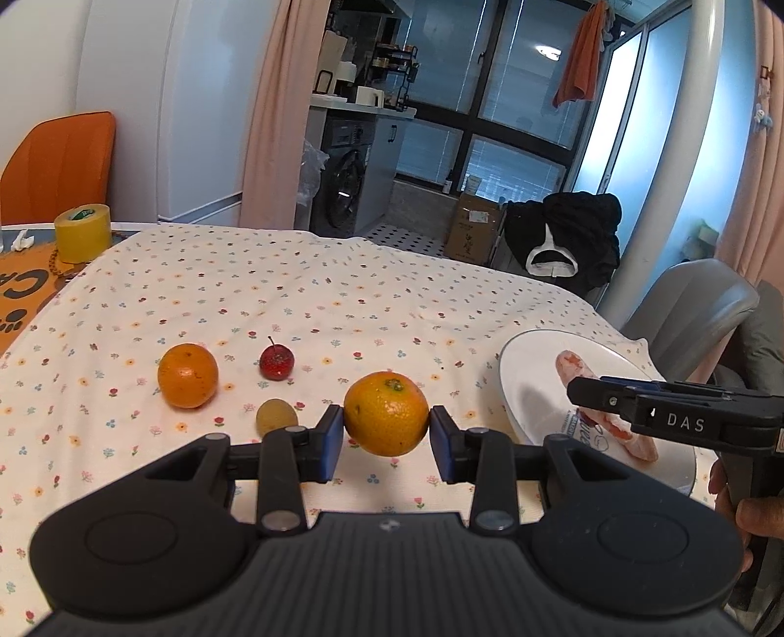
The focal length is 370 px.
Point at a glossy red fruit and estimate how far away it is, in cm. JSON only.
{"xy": [276, 363], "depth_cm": 24.8}
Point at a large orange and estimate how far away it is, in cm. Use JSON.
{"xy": [385, 410], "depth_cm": 14.2}
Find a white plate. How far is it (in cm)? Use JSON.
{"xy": [540, 410], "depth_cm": 27.9}
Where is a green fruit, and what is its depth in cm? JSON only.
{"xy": [276, 414], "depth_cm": 20.4}
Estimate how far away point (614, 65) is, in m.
1.533
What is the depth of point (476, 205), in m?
2.348
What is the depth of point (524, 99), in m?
2.142
